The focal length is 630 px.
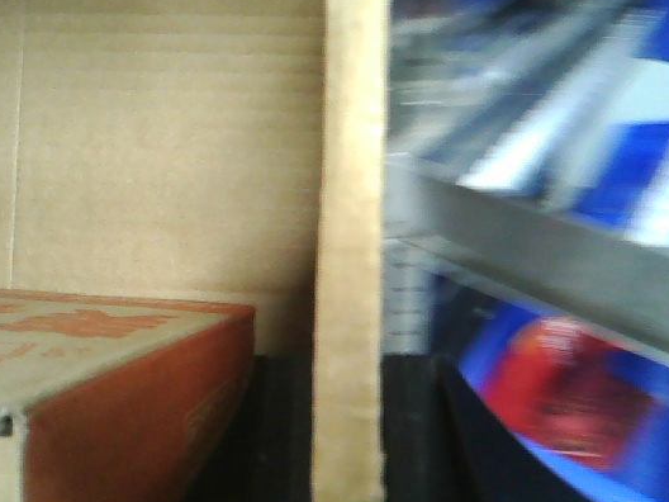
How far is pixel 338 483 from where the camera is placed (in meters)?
0.077

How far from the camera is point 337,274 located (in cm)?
8.3

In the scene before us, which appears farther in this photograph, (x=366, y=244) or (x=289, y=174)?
(x=289, y=174)

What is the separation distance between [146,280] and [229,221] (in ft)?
0.148

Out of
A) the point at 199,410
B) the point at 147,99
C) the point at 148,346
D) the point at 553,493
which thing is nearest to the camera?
the point at 553,493

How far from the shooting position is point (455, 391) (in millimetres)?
99

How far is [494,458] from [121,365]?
0.206 ft

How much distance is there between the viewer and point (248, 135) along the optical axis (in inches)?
10.43

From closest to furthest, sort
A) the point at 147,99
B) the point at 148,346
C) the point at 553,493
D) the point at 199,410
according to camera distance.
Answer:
the point at 553,493 → the point at 148,346 → the point at 199,410 → the point at 147,99

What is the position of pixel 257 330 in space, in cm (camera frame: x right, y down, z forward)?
(-3.4, 3.5, 27.9)

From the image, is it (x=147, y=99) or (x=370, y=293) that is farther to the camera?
(x=147, y=99)

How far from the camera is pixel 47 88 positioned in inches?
10.59

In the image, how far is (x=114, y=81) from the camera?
0.850 ft

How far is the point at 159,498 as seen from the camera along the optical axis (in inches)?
5.27

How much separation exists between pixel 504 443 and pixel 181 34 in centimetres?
23.4

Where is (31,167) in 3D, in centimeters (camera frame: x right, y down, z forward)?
(-13.0, -3.6, 27.3)

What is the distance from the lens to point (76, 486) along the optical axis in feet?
0.322

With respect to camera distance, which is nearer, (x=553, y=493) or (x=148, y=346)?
(x=553, y=493)

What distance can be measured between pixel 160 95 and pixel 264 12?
0.058 m

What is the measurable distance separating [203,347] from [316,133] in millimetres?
151

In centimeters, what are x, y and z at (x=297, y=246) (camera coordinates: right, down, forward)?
(-1.6, -0.2, 27.6)

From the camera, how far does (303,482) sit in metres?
0.079

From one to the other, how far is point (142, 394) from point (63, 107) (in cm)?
19.1
